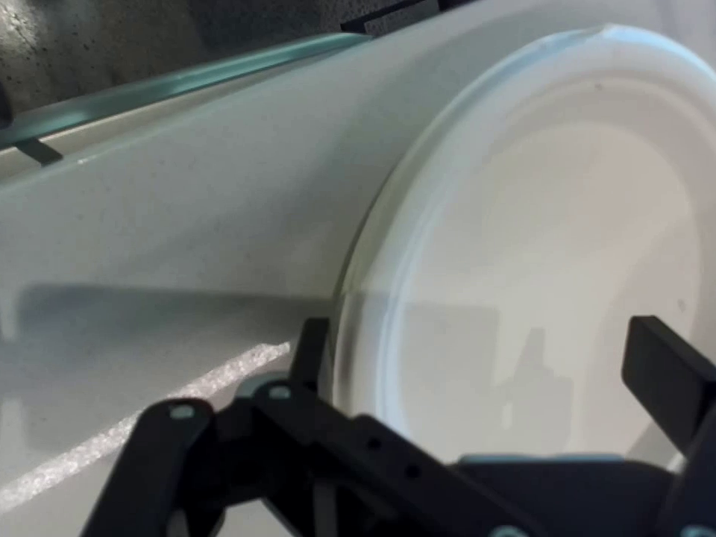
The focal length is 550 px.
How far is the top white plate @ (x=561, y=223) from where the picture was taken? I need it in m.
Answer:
0.209 metres
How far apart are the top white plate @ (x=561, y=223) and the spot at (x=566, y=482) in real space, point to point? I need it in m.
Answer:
0.138 metres
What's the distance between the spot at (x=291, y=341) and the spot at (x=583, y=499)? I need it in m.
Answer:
0.109 metres
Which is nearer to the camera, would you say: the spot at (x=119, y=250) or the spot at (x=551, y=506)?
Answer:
the spot at (x=551, y=506)
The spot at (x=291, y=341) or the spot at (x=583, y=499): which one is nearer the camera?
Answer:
the spot at (x=583, y=499)
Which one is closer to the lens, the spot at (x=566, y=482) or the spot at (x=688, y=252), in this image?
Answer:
the spot at (x=566, y=482)
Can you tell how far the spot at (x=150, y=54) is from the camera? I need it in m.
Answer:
0.905 metres
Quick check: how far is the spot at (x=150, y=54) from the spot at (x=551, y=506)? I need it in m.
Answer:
0.979 metres
